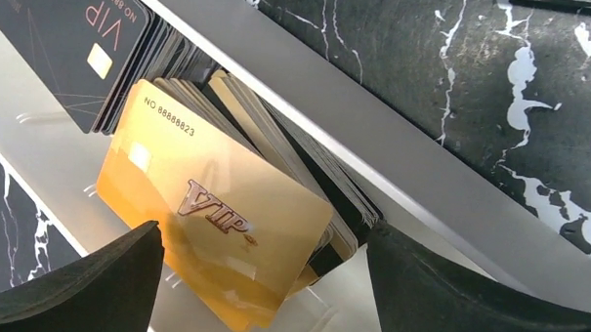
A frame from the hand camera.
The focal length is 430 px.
Toward the orange-yellow credit card at 241,218: must the black card at 68,16 shift left or right in the frame?
Right.

Picture-wise, is the orange-yellow credit card at 241,218 up or down from the black card at 68,16?
Down.

